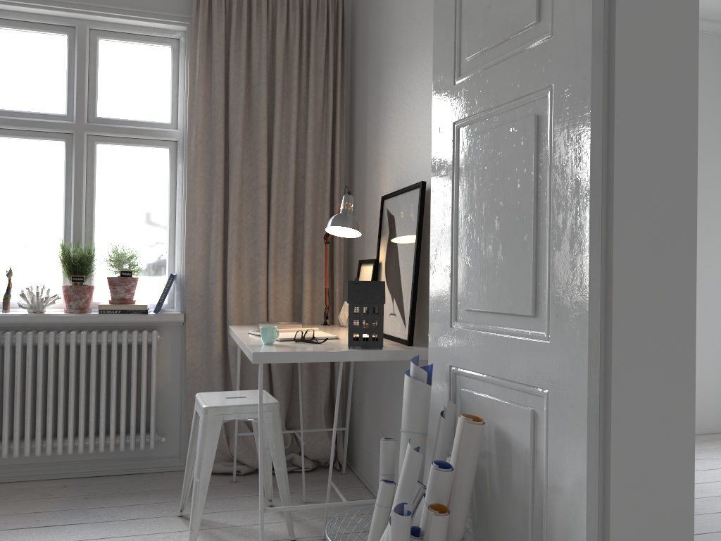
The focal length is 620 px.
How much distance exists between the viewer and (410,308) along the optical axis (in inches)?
91.3

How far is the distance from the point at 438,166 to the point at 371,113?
1335mm

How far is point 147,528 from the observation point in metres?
2.52

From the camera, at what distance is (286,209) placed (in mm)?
3345

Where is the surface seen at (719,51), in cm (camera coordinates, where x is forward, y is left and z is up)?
(430, -247, 149)

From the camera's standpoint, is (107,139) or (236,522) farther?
(107,139)

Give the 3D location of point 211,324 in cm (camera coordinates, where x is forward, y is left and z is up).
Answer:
(322, 77, -29)

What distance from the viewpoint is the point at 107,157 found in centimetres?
333

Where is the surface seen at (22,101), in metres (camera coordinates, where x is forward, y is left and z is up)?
(3.22, 1.74, 0.86)

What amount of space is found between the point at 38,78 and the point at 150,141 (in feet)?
2.07

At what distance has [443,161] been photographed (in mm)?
1896

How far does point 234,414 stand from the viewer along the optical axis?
2.39m

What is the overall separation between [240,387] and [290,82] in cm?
164

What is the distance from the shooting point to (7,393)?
2961 mm

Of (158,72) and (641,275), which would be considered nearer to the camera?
(641,275)

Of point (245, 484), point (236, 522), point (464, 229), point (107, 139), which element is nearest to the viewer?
point (464, 229)

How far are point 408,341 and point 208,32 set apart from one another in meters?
2.05

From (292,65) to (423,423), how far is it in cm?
227

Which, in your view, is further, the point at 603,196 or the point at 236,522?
the point at 236,522

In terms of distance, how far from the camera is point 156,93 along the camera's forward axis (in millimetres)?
3396

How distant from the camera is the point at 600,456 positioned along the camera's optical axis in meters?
1.38

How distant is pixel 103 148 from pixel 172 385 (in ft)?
4.30

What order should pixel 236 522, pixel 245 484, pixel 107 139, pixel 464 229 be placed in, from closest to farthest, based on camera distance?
pixel 464 229 < pixel 236 522 < pixel 245 484 < pixel 107 139
